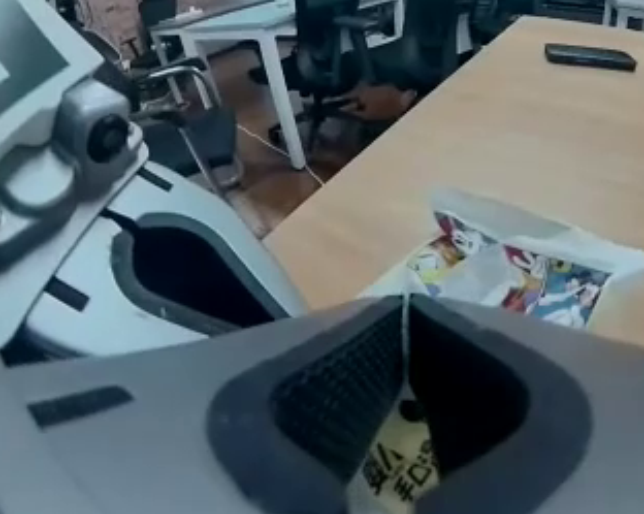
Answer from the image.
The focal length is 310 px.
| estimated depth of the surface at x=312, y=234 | 8.9 inches |
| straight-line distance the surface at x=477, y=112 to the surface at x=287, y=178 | 55.9 inches |
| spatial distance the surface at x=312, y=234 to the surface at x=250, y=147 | 74.1 inches |
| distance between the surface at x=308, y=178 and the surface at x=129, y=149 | 59.2 inches |
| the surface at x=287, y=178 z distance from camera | 64.3 inches |
